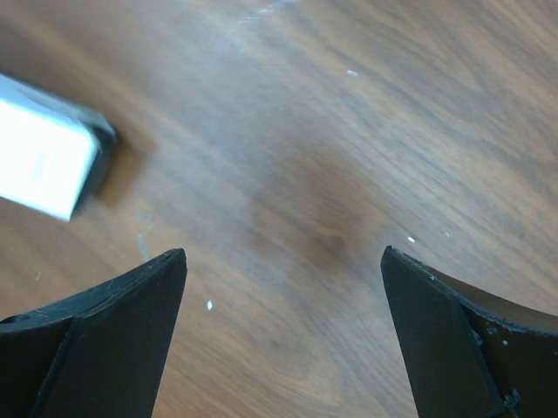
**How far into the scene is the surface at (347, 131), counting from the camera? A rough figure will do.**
~21 cm

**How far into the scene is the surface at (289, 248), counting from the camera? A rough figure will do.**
~22 cm

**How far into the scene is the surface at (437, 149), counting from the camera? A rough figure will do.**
~20 cm

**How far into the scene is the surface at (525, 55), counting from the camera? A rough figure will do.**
~19 cm

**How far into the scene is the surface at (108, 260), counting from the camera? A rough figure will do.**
~24 cm

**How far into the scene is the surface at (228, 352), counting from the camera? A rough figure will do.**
~24 cm

